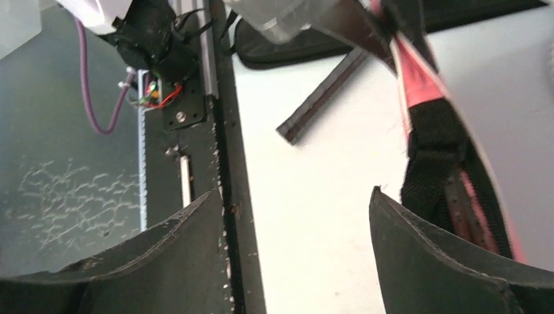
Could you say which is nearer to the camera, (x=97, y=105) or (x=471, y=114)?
(x=471, y=114)

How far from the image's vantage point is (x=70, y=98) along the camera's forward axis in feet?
2.042

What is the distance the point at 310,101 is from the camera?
17.49 inches

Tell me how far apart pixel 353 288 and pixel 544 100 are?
0.301 metres

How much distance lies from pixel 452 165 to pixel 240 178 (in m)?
0.346

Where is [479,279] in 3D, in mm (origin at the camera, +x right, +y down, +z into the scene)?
(37, 22, 59)

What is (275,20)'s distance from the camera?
0.310 ft

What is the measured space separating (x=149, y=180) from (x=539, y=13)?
1.821 ft

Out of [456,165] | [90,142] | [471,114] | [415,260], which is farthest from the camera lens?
[90,142]

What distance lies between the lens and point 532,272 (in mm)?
65

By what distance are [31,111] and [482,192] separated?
735 mm

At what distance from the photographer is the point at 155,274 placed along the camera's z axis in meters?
0.081

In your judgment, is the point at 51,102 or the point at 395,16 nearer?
the point at 395,16

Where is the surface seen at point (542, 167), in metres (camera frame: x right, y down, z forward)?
(0.284, 0.011, 0.349)

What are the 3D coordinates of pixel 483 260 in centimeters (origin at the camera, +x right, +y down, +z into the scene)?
(4.7, 2.3, 7.4)

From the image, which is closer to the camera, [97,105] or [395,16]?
[395,16]

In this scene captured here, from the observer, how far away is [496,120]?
37.7 cm

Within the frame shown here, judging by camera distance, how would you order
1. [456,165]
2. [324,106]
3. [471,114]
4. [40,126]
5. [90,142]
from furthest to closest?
1. [40,126]
2. [90,142]
3. [324,106]
4. [471,114]
5. [456,165]

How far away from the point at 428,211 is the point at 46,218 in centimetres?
59.1

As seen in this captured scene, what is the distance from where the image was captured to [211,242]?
0.132m

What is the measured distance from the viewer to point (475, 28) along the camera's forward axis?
1.360ft

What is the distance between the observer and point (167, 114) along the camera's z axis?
20.88 inches

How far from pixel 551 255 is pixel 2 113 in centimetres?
88.0
